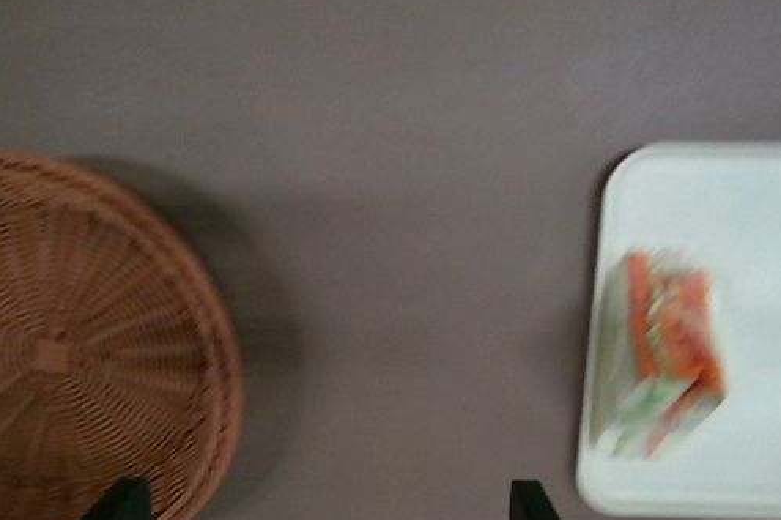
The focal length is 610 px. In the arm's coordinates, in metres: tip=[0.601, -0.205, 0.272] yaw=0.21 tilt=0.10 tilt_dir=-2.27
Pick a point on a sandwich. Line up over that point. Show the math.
Sandwich: pixel (657, 353)
Spot straight below the gripper: (390, 279)
Offset right in the picture ≈ 0.172 m
Offset up in the picture ≈ -0.040 m
Picture right, in the arm's axes = (cos(yaw), sin(yaw)) = (cos(0.21), sin(0.21)) = (0.978, 0.208)
Picture up, in the arm's axes = (-sin(yaw), cos(yaw)) = (-0.208, 0.978)
Move = offset right × picture right + offset up × picture up = 0.172 × (0.978, 0.208) + (-0.040) × (-0.208, 0.978) = (0.177, -0.003) m
Goal = tip + move = (0.601, -0.205) + (0.177, -0.003) = (0.778, -0.208) m
Length of the move = √(0.177² + (-0.003)²) = 0.177 m
Lined up before the move (within 0.02 m)? 0.177 ≥ 0.02, so no
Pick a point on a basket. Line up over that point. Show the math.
Basket: pixel (40, 338)
Spot straight below the gripper: (390, 279)
Offset right in the picture ≈ -0.257 m
Offset up in the picture ≈ -0.042 m
Picture right, in the arm's axes = (cos(yaw), sin(yaw)) = (cos(0.21), sin(0.21)) = (0.978, 0.208)
Picture up, in the arm's axes = (-sin(yaw), cos(yaw)) = (-0.208, 0.978)
Move = offset right × picture right + offset up × picture up = -0.257 × (0.978, 0.208) + (-0.042) × (-0.208, 0.978) = (-0.243, -0.095) m
Goal = tip + move = (0.601, -0.205) + (-0.243, -0.095) = (0.358, -0.300) m
Length of the move = √((-0.243)² + (-0.095)²) = 0.261 m
Lined up before the move (within 0.02 m)? 0.261 ≥ 0.02, so no
